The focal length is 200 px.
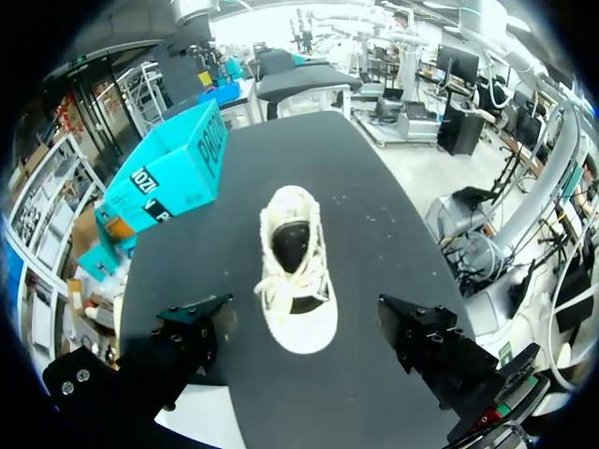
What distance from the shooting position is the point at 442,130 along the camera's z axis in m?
1.589

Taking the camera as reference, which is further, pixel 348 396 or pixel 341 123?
pixel 341 123

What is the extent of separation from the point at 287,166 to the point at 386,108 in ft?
6.973

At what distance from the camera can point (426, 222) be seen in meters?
1.036

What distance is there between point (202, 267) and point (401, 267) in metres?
0.347

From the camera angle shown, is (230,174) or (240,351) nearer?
(240,351)

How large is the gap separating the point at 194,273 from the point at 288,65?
2.299m

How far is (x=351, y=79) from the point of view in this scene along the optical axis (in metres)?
1.109

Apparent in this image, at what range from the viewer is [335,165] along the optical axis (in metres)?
0.452

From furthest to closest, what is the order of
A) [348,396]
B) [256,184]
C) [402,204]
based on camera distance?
[256,184] → [402,204] → [348,396]

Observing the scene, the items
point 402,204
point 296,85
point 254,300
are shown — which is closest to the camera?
point 254,300

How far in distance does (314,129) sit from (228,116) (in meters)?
1.264

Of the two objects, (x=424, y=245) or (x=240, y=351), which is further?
(x=424, y=245)

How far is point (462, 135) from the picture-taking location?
1408 millimetres

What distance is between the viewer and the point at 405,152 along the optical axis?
1.660 m

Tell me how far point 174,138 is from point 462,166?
7.868ft

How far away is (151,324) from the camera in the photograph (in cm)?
26.2

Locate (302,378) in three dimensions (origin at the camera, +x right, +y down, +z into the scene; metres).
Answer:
(-0.003, 0.199, 0.211)

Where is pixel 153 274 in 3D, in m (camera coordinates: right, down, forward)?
(-0.324, 0.095, 0.326)

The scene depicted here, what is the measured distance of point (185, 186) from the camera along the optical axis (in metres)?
0.367

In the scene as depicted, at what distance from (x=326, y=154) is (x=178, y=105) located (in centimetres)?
138.7

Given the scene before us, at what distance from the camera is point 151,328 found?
25.6cm

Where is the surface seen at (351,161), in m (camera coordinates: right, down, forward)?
(0.114, -0.168, 0.457)
